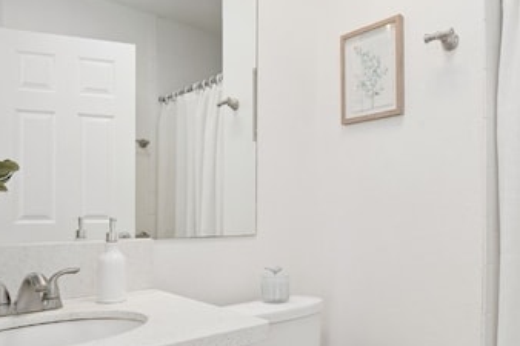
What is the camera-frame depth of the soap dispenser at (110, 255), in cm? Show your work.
Edges: (111, 217), (110, 303)
Real span parallel to the image plane ≈ 22.1 cm
Span in pixels = √((111 - 110)² + (303 - 217)²) = 86 px
Focal length ≈ 440 px
Distance = focal length × real span / span in pixels = 440 × 22.1 / 86 = 113.1 cm
